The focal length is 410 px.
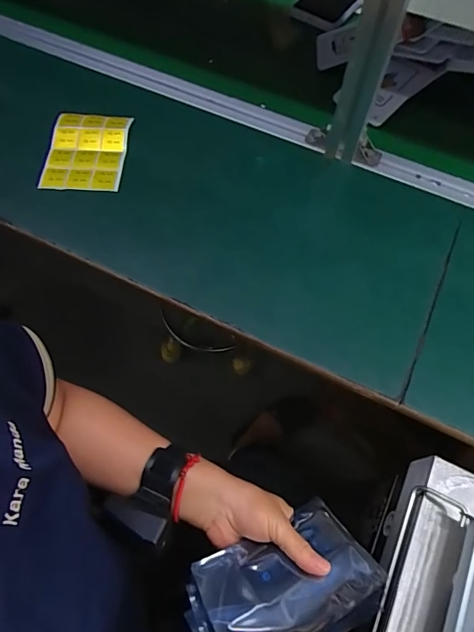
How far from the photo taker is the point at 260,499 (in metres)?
0.390

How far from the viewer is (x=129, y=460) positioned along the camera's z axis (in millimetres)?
409

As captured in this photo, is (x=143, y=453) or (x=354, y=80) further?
(x=354, y=80)

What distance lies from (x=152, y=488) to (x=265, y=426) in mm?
706

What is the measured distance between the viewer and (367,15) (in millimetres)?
411

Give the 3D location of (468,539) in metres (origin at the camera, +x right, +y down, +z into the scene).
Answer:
(0.213, 0.205, 0.378)

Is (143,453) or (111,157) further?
(111,157)

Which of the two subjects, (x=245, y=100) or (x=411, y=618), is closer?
(x=411, y=618)

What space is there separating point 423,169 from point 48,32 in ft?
2.011

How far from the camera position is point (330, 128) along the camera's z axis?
0.552m

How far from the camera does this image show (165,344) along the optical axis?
44.14 inches

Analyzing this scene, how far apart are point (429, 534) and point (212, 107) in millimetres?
602

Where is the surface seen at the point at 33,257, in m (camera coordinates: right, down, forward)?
(-0.573, -0.164, 1.155)

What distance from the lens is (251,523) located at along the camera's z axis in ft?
1.247

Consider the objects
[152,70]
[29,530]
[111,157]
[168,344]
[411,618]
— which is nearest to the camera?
[29,530]

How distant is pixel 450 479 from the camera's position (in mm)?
421

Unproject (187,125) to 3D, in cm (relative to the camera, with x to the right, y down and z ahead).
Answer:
(-7.1, -27.7, 59.7)

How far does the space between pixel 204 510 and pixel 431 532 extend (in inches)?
8.76

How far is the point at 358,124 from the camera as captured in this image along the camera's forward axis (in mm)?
523

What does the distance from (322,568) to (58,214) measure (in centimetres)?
48.3

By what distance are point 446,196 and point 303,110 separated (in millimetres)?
240

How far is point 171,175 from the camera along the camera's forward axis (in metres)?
0.568

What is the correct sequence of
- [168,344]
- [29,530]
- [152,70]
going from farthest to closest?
[168,344] → [152,70] → [29,530]
